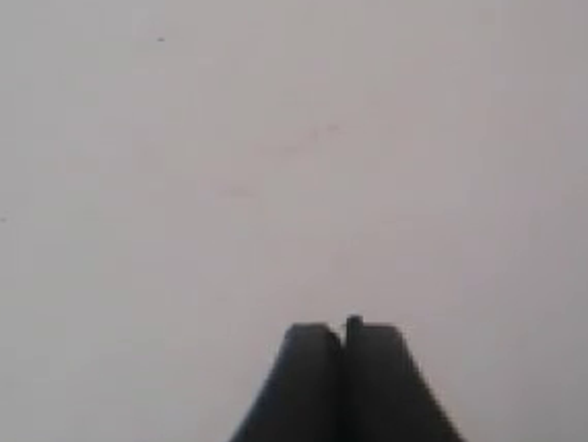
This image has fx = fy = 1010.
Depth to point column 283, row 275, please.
11.0 inches
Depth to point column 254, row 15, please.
13.6 inches
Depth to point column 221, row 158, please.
12.1 inches
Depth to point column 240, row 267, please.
11.1 inches
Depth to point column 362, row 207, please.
11.5 inches
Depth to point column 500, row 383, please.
10.0 inches
